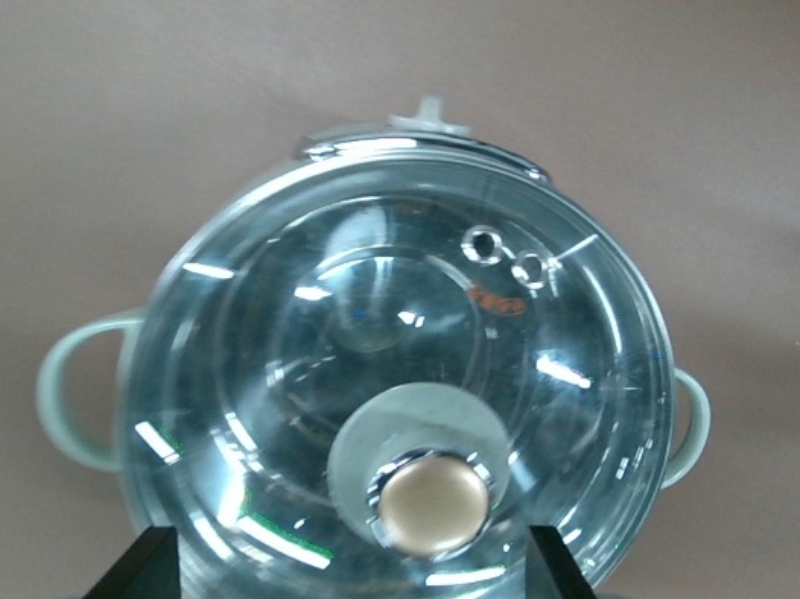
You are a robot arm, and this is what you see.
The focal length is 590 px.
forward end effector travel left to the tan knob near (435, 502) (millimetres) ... 29
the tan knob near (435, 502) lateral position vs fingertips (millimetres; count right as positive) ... 25
